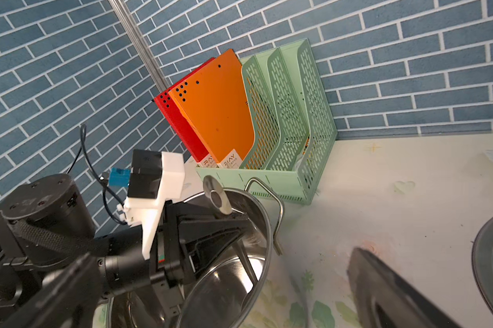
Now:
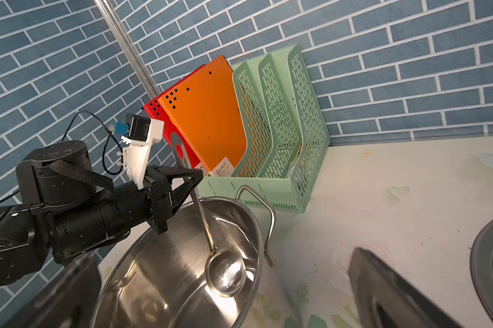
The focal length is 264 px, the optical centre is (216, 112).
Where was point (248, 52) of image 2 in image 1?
[257, 46]
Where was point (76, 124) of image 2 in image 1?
[88, 115]
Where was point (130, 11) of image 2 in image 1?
[140, 4]
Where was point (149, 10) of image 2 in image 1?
[159, 2]
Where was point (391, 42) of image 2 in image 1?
[401, 38]
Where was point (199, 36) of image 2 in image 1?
[208, 29]
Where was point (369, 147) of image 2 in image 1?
[375, 141]
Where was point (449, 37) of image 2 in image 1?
[460, 34]
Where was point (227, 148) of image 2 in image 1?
[235, 140]
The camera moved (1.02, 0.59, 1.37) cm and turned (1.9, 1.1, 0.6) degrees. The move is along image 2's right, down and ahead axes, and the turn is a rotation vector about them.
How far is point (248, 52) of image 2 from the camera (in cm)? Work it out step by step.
Same point in image 1: (257, 46)
Lens distortion: small
Corrected for the turn = (257, 46) rotated by (-1.9, -1.1, -0.6) degrees = (251, 55)
Shift in x = 251 - 248 = 3 px, too small to triangulate
Estimated depth ≈ 75.6 cm
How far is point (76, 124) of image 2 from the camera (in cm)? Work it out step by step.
Same point in image 1: (88, 115)
Lens distortion: small
Corrected for the turn = (88, 115) rotated by (-1.9, -1.1, -0.6) degrees = (82, 125)
Shift in x = 82 - 76 = 6 px, too small to triangulate
Estimated depth ≈ 83.6 cm
